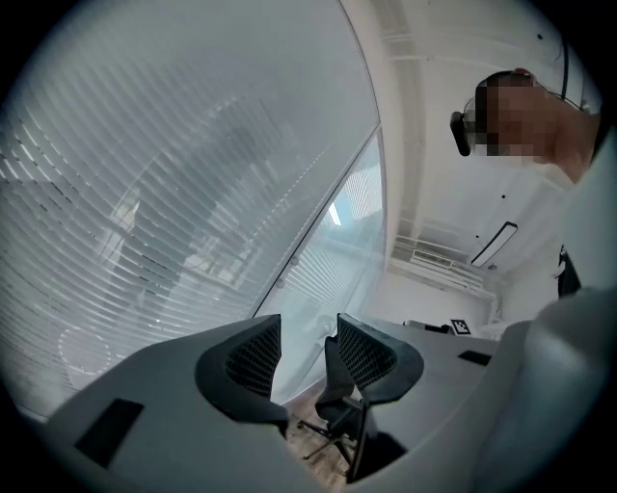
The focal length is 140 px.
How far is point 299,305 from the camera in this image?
61.4cm

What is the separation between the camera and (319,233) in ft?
1.880

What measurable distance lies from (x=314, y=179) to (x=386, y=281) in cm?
336.6

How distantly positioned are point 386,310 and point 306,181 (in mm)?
3308

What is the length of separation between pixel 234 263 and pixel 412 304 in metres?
3.627

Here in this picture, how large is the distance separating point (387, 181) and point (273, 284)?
126.9 centimetres

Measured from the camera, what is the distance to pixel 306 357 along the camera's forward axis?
896 mm

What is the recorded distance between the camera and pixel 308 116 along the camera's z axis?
34.8 centimetres

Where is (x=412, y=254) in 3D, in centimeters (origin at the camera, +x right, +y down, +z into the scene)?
(227.5, 20.1, 280.1)

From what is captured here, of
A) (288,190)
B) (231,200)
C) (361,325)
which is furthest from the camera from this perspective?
(288,190)

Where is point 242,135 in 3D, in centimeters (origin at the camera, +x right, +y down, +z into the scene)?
(-13.7, -22.9, 24.3)

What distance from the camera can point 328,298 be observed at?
852 mm

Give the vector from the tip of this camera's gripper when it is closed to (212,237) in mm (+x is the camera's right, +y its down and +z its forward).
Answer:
(-205, -70, 157)

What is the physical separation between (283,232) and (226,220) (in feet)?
0.555

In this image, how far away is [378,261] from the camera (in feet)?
6.286

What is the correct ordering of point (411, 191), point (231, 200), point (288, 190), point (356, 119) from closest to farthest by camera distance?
point (231, 200) < point (288, 190) < point (356, 119) < point (411, 191)

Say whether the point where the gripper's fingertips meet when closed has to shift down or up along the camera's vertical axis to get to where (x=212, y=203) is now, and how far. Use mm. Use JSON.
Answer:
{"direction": "up", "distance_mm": 135}

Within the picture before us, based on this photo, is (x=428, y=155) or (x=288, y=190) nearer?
(x=288, y=190)

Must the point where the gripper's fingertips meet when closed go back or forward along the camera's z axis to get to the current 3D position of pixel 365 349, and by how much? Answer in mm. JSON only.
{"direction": "back", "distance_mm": 46}

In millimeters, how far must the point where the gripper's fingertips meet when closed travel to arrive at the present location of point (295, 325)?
632

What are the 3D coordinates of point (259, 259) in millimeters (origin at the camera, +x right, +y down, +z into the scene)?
(-130, 37, 375)

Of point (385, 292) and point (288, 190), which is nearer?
point (288, 190)

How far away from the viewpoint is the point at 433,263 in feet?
7.726

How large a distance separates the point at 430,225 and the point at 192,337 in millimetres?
3187

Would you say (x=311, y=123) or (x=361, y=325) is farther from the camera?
(x=311, y=123)

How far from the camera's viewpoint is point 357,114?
534 mm

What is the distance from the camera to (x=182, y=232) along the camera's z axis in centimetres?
21.9
